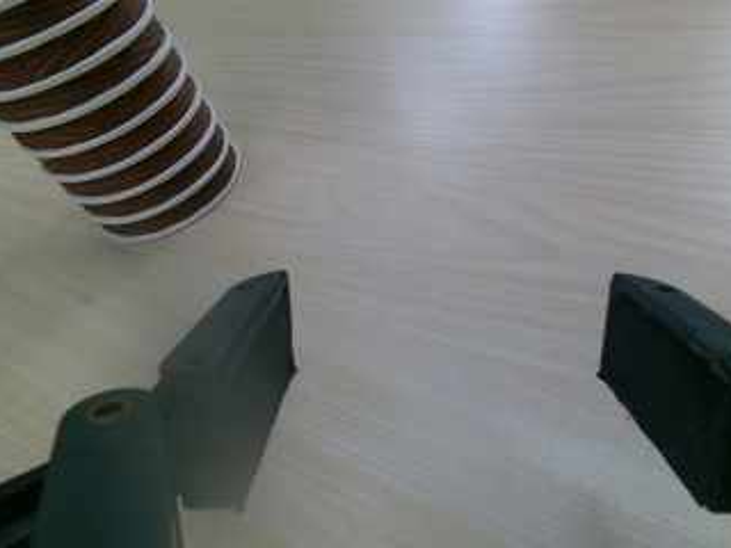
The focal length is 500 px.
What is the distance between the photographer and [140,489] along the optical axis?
0.174 ft

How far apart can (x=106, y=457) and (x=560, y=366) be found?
0.140m

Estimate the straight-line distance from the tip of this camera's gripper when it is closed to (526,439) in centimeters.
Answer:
6.7

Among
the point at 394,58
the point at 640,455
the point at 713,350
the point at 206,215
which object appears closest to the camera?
the point at 713,350

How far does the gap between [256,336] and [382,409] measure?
9.7cm

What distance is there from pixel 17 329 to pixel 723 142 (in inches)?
13.29

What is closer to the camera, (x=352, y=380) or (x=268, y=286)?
(x=268, y=286)

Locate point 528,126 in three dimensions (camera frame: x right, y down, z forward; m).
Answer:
(0.082, -0.074, 0.242)

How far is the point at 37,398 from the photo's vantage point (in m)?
0.221

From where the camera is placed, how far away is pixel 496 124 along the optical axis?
250 millimetres

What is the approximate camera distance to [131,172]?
241 millimetres

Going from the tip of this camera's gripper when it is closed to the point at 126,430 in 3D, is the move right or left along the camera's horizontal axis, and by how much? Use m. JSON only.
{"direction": "left", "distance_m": 0.046}

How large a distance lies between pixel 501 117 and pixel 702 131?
3.62 inches

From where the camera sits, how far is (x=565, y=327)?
16.8 centimetres

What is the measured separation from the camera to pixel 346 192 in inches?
9.81

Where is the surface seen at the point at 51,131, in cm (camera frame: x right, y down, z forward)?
(-13.4, -6.1, 22.3)

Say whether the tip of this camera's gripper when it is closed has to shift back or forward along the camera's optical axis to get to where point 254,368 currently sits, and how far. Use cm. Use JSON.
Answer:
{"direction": "back", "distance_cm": 2.8}

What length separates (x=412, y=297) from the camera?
0.196 metres

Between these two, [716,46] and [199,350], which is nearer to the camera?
[199,350]

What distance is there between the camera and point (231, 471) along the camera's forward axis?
0.246 ft

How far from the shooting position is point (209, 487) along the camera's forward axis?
0.248 feet

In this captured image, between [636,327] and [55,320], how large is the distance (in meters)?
0.258

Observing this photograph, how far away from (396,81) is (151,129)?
145 millimetres

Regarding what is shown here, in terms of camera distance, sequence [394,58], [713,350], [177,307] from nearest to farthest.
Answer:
1. [713,350]
2. [177,307]
3. [394,58]

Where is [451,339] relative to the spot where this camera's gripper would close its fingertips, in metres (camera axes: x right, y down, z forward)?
(0.014, 0.017, 0.068)

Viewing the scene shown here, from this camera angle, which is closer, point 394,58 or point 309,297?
point 309,297

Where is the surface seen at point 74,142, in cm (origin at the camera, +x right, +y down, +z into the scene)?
(-12.6, -5.7, 22.6)
